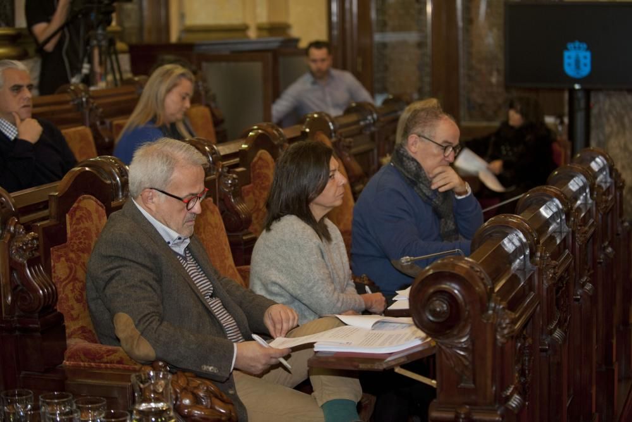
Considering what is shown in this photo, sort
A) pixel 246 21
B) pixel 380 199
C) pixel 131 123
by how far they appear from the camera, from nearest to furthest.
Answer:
pixel 380 199 < pixel 131 123 < pixel 246 21

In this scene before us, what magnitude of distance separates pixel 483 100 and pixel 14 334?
10198 mm

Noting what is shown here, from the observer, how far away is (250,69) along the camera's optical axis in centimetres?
1178

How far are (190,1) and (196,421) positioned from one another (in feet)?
35.6

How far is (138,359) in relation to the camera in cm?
382

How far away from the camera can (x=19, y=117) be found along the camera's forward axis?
6.57 m

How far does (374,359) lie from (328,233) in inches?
62.3

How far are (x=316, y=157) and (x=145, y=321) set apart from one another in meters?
1.17

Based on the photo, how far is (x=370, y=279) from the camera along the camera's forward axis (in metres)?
5.46

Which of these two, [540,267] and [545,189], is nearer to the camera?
[540,267]

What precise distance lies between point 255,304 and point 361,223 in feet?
3.68

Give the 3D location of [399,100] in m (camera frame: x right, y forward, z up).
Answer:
(0.61, 10.77, 0.80)

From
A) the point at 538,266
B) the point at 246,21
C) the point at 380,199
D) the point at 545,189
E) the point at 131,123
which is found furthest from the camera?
the point at 246,21

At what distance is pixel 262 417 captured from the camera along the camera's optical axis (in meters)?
4.02

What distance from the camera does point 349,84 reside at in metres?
11.9

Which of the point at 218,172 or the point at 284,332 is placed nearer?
the point at 284,332

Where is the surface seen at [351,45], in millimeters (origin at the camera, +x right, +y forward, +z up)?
(342, 14246, 1585)

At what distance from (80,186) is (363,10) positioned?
395 inches

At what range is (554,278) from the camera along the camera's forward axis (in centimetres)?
388

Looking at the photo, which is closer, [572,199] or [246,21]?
[572,199]

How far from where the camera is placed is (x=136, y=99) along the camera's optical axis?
943 centimetres

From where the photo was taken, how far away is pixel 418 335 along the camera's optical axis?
3.51 meters

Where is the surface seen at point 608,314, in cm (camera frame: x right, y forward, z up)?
(118, 598, -42)
